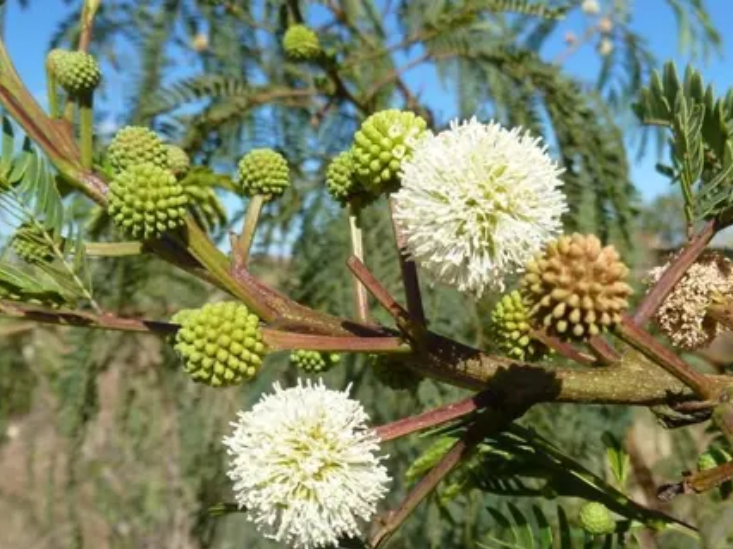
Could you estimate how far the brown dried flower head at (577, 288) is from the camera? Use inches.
approximately 5 in
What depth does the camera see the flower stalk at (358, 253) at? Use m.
approximately 0.16 m
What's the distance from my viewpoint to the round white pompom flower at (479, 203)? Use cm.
approximately 15 cm
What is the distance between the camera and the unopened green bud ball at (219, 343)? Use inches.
approximately 6 in
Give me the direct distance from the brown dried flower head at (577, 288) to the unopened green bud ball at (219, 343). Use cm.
approximately 4 cm
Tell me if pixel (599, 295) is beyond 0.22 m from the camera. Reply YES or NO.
NO
